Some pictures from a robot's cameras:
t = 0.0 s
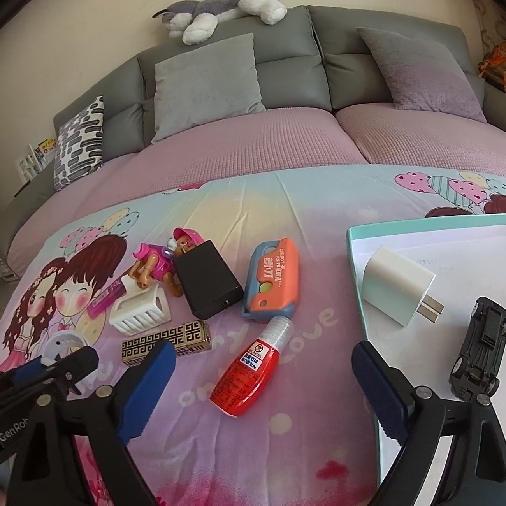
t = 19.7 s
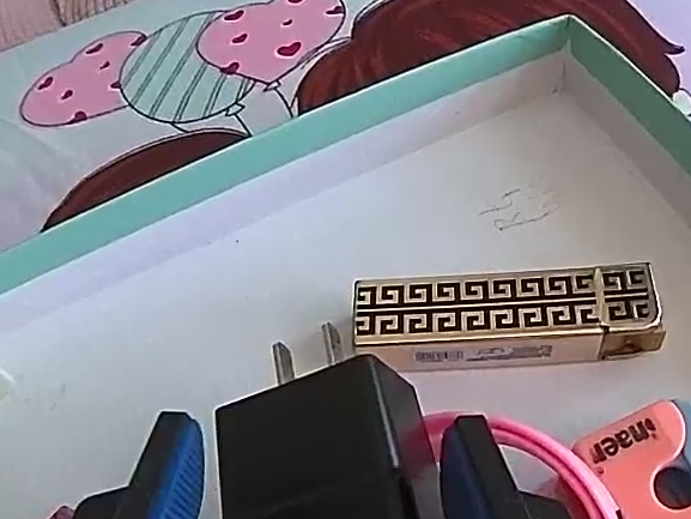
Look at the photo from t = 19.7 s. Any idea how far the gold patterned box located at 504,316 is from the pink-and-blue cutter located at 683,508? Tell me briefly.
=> Estimated: 2.6 in.
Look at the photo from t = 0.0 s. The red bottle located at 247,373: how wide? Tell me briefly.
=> I'd put it at 1.0 in.
